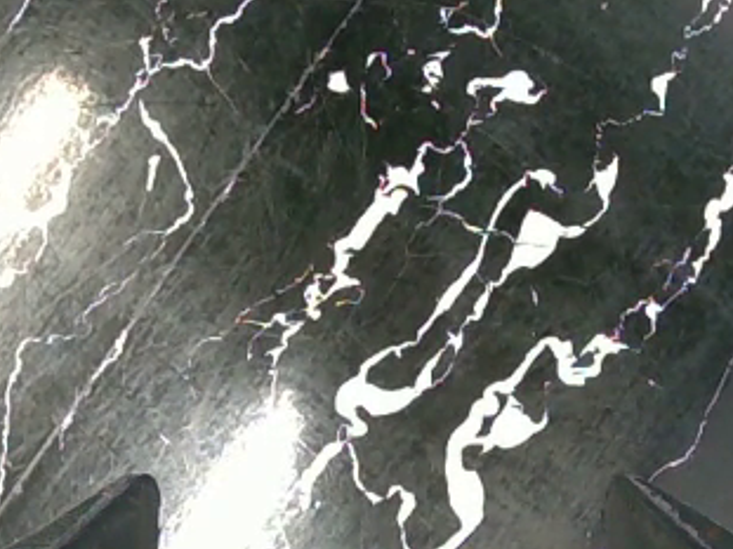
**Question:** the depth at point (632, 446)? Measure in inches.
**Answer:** Close to 12.0 in.

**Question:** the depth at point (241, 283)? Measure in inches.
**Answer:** Close to 11.8 in.

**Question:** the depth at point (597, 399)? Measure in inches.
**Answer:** Close to 12.0 in.

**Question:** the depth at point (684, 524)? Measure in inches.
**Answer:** Close to 4.5 in.

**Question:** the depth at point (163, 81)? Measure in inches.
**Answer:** Close to 11.7 in.

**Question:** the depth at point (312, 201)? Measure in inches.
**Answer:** Close to 11.8 in.

